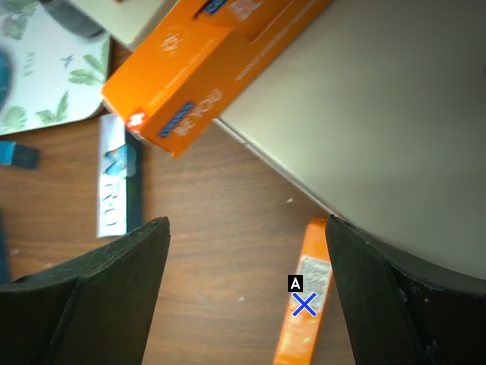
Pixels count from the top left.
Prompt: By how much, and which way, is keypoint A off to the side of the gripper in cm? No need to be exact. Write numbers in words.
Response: Six centimetres to the right

